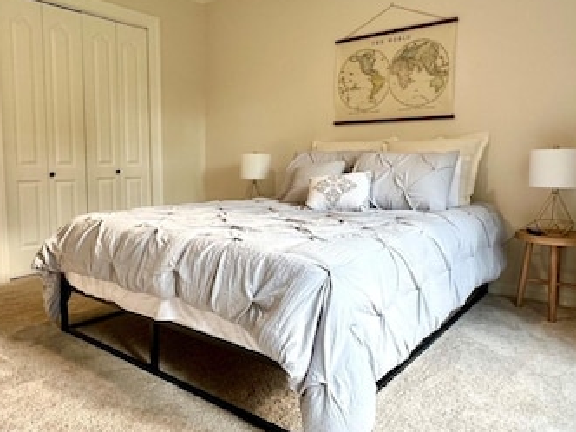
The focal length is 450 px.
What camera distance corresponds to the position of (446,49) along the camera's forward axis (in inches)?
130

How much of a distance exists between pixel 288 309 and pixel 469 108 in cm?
250

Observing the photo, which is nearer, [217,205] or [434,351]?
[434,351]

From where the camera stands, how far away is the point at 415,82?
346 cm

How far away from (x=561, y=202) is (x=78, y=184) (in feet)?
12.4

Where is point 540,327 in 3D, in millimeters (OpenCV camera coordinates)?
(1423, 616, 2596)

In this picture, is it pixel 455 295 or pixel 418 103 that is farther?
pixel 418 103

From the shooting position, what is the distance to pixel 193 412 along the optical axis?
1.72m

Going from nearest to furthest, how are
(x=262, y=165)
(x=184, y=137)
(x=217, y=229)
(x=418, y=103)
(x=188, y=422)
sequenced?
1. (x=188, y=422)
2. (x=217, y=229)
3. (x=418, y=103)
4. (x=262, y=165)
5. (x=184, y=137)

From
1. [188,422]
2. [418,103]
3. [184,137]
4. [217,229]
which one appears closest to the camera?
[188,422]

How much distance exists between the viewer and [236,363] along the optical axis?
2.12m

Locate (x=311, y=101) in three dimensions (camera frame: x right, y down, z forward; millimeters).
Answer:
(209, -1063, 4060)

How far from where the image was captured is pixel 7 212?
3.46 metres

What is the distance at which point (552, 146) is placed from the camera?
2.96m

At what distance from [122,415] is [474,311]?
2.13m

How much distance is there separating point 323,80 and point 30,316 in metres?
2.89

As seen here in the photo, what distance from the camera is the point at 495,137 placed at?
3.17m

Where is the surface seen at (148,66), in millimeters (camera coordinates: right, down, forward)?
(-1390, -1494, 4350)

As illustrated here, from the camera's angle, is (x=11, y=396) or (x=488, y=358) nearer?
(x=11, y=396)

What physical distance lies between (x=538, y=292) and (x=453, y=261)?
4.22 feet

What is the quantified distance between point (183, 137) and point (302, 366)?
3.82m

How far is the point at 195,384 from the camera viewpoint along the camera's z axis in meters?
1.92

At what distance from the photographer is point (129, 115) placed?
13.9 feet
